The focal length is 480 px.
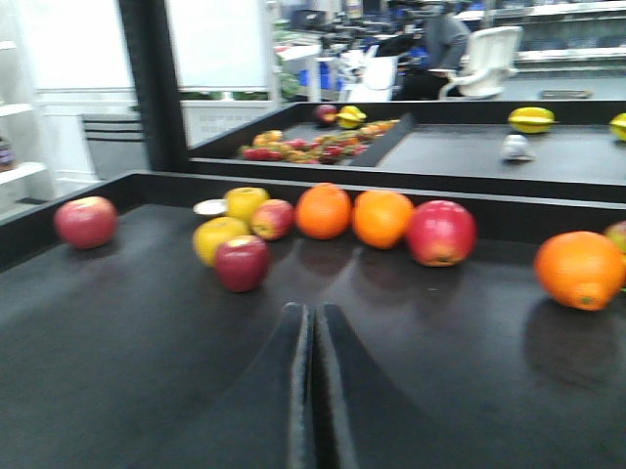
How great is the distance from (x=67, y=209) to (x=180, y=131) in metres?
0.324

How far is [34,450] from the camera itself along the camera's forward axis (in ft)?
1.473

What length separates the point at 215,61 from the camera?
1.702 m

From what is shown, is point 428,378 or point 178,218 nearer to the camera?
point 428,378

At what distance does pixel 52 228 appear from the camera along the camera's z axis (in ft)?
2.935

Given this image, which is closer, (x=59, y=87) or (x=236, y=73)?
(x=236, y=73)

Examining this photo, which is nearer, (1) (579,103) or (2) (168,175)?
(2) (168,175)

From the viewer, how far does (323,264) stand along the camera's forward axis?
2.471 feet

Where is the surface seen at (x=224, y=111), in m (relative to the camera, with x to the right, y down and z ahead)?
(-0.322, -0.406, 1.793)

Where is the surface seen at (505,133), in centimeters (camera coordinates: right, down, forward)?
(55.3, -25.1, 138.4)

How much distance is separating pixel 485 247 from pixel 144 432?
552 mm

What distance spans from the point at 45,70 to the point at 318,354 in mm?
2493

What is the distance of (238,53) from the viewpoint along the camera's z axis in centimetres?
164.8

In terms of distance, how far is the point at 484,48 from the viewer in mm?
2994

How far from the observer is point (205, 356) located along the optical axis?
1.846ft

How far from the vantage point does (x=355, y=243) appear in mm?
815

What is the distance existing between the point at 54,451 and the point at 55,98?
7.087ft

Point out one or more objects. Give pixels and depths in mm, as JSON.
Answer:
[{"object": "big apple", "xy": [440, 232], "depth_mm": 675}, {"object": "oranges", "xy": [324, 210], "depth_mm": 796}, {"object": "dark apple", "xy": [243, 262], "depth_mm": 658}]
